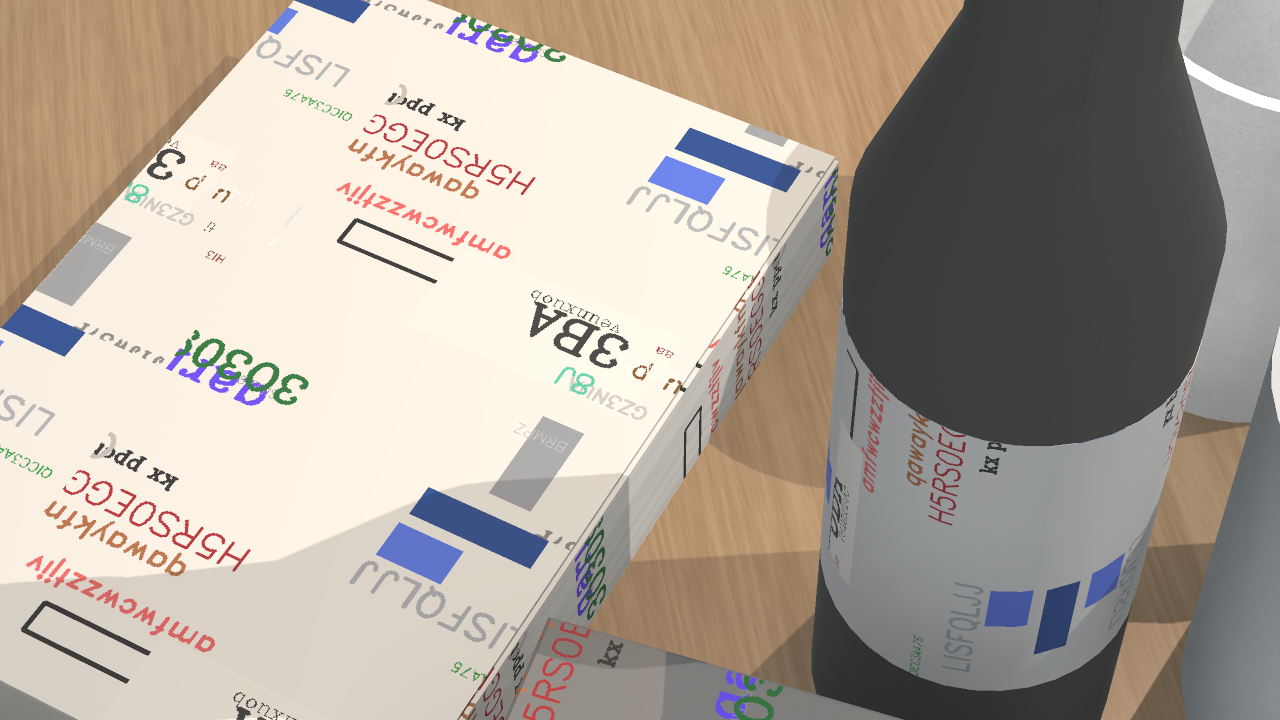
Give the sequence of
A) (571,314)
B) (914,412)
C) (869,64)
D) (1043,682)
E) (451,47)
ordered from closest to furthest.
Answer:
(914,412) → (1043,682) → (571,314) → (451,47) → (869,64)

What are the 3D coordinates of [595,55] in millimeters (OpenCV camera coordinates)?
(-11, -75, 626)

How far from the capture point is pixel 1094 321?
1.271 feet

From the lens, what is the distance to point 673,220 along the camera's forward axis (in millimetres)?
550

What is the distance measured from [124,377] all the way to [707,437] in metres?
0.12

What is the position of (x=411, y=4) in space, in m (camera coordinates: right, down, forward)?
(-0.053, -0.082, 0.592)

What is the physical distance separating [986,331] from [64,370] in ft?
0.72

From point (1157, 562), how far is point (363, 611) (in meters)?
0.17

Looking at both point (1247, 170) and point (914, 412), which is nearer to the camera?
point (914, 412)

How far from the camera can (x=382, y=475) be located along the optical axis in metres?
0.51

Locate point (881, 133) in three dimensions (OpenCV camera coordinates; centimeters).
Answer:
(3.8, -3.6, 40.5)

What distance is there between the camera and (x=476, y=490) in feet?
1.66

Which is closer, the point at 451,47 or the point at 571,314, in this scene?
the point at 571,314

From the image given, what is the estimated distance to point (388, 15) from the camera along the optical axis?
1.935 feet

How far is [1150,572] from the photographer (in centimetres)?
53.1

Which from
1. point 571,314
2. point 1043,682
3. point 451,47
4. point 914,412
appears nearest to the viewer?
point 914,412

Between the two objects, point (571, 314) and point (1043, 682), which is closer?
point (1043, 682)

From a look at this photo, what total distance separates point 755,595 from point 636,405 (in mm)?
47

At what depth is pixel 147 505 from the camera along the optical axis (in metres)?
0.50

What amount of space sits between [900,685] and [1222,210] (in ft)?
0.39

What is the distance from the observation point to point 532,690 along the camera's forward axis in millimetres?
444

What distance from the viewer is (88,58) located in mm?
626

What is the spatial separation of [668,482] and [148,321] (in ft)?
0.37
